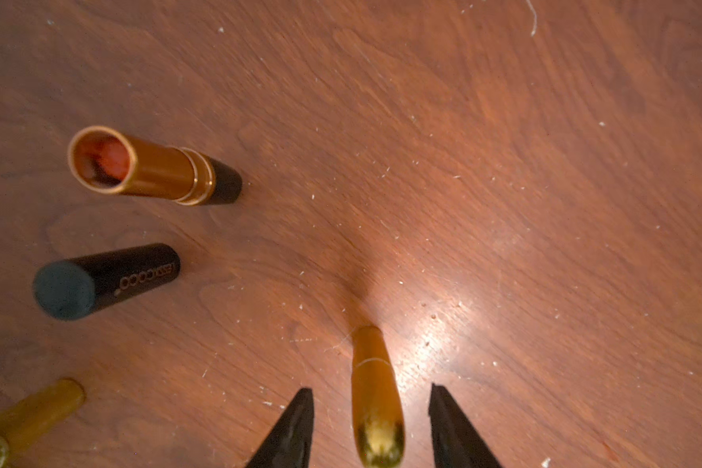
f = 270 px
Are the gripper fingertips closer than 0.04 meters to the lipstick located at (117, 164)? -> no
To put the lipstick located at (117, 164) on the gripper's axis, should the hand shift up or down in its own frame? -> up
